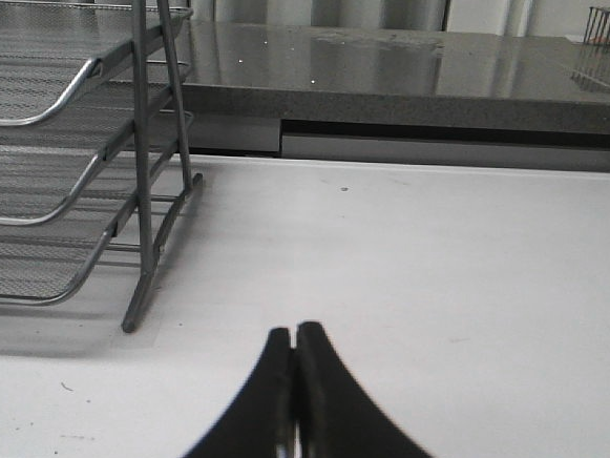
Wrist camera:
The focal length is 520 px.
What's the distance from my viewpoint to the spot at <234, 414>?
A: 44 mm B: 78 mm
B
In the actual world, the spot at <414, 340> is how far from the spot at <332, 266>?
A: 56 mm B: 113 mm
B
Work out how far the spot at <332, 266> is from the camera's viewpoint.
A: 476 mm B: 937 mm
A
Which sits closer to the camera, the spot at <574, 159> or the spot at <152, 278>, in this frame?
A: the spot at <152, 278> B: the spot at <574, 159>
A
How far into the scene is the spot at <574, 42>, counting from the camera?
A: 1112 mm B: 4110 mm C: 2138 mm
A
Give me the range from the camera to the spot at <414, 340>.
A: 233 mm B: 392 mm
B
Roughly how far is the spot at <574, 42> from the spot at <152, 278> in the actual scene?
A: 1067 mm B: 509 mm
A
